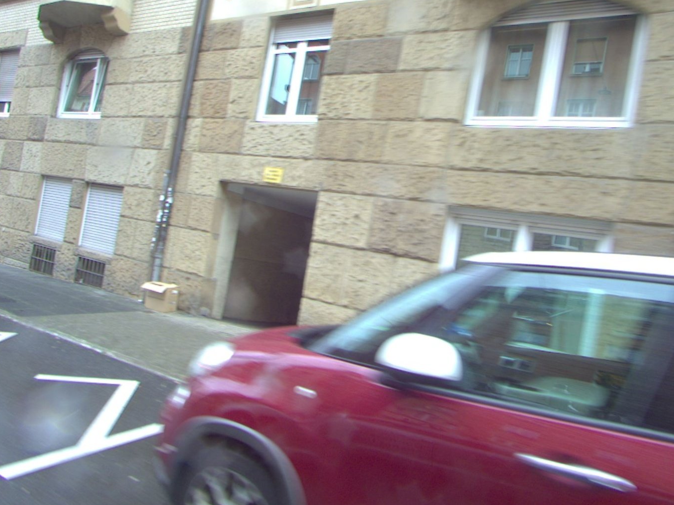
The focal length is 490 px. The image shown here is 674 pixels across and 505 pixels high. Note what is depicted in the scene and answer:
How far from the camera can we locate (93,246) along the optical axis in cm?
1076

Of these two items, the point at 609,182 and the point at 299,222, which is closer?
the point at 609,182

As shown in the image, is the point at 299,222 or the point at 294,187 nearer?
the point at 294,187

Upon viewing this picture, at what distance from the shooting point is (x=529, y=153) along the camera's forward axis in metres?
6.00

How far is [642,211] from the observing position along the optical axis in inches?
209

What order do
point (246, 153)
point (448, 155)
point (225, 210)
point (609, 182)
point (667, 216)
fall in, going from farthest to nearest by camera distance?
point (225, 210) > point (246, 153) > point (448, 155) > point (609, 182) > point (667, 216)

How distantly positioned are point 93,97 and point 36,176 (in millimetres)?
2466

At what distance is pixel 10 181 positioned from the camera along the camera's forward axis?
12.7 meters

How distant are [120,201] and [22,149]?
13.8ft

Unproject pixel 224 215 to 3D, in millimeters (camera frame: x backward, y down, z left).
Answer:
(-9009, -654, 2050)

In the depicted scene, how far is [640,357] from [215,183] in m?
7.64

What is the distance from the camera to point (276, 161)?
8.13m

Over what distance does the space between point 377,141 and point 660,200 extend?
3621mm

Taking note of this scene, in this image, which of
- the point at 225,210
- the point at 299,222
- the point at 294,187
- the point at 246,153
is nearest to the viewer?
the point at 294,187

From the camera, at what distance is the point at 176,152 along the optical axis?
9276 millimetres

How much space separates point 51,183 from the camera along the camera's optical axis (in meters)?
11.9

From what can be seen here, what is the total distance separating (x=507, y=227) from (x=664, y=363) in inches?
154

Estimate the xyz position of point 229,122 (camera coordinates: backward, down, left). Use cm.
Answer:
(-880, -224, 192)

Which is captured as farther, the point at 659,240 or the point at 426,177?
the point at 426,177

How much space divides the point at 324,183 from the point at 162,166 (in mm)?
3898

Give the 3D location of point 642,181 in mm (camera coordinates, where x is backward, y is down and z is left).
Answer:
(-5355, -752, -3372)

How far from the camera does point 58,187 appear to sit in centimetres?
1172

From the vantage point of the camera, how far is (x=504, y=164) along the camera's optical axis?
20.2 feet
